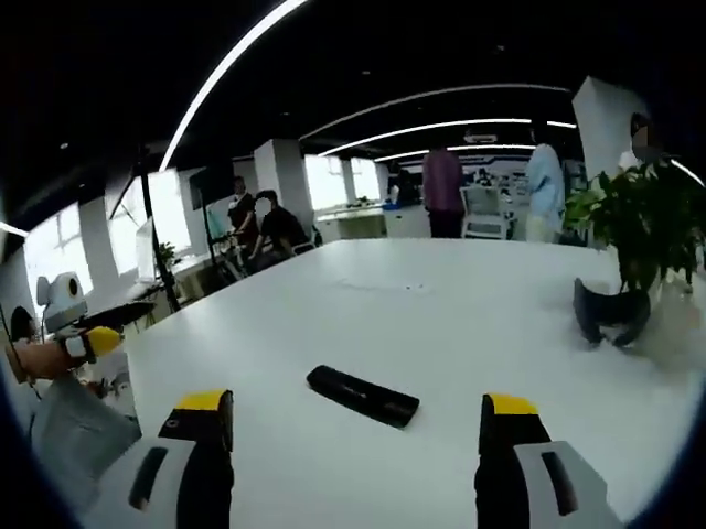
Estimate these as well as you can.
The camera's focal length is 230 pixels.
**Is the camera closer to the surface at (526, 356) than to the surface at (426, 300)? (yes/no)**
Yes.

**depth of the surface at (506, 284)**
46.4 cm.

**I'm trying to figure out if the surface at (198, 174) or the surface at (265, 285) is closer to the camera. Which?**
The surface at (265, 285).

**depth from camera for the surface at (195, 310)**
64.0 cm.

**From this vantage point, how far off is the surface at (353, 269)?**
74.1 cm.

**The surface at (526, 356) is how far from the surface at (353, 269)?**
56.5 cm.

